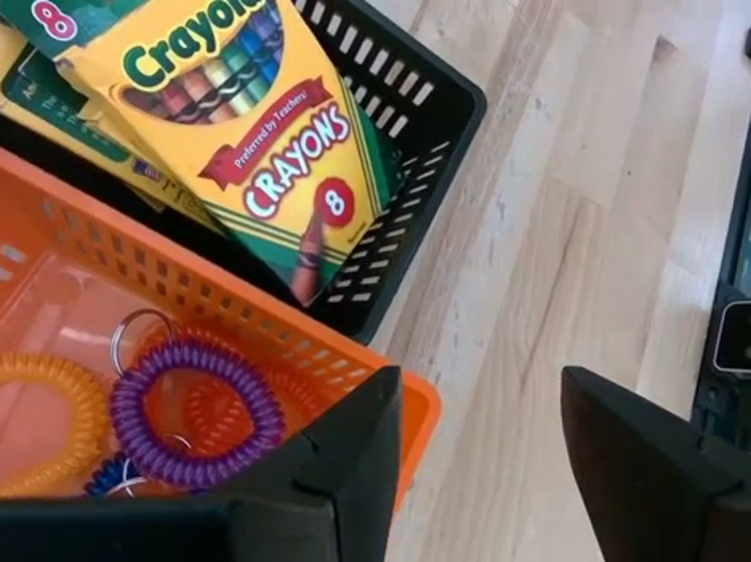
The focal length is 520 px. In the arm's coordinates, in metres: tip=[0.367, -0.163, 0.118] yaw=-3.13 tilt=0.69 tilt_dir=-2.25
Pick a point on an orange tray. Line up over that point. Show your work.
Orange tray: pixel (61, 258)
Spot straight below the gripper: (325, 381)
Gap right in the image ≈ -0.095 m
Gap up in the image ≈ 0.043 m
Image right, in the arm's axes = (cos(yaw), sin(yaw)) = (cos(-3.13), sin(-3.13)) = (-1.000, -0.012)
Image up, in the arm's axes = (-sin(yaw), cos(yaw)) = (0.012, -1.000)
Move = gap right × image right + gap up × image up = -0.095 × (-1.000, -0.012) + 0.043 × (0.012, -1.000) = (0.096, -0.042) m
Target = tip + move = (0.367, -0.163) + (0.096, -0.042) = (0.463, -0.205) m
Distance to move = √(0.096² + (-0.042)²) = 0.105 m
Lined up already (within 0.02 m)? 0.105 ≥ 0.02, so no
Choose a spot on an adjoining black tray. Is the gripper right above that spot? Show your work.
Adjoining black tray: pixel (413, 119)
Spot straight below the gripper: (325, 381)
Gap right in the image ≈ 0.025 m
Gap up in the image ≈ 0.107 m
Image right, in the arm's axes = (cos(yaw), sin(yaw)) = (cos(-3.13), sin(-3.13)) = (-1.000, -0.012)
Image up, in the arm's axes = (-sin(yaw), cos(yaw)) = (0.012, -1.000)
Move = gap right × image right + gap up × image up = 0.025 × (-1.000, -0.012) + 0.107 × (0.012, -1.000) = (-0.024, -0.107) m
Target = tip + move = (0.367, -0.163) + (-0.024, -0.107) = (0.343, -0.270) m
Distance to move = √((-0.024)² + (-0.107)²) = 0.110 m
Lined up (within 0.02 m)? 0.110 ≥ 0.02, so no
